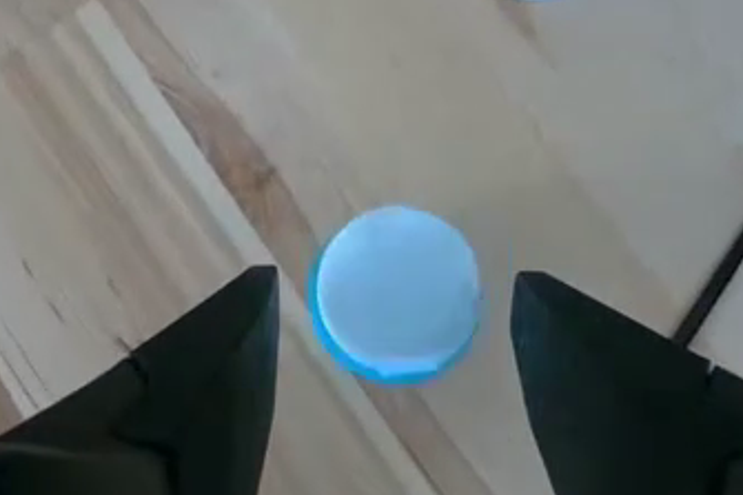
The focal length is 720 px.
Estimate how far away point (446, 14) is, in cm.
22.7
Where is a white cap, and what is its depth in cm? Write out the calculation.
Pixel: (398, 294)
Edges: (394, 207), (394, 382)
Apparent size = 382 - 207 = 175 px
True size ≈ 2.9 cm
Depth = focal length * true size / apparent size = 720 * 2.9 / 175 = 11.9 cm
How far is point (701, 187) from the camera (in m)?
0.212
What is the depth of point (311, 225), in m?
0.217
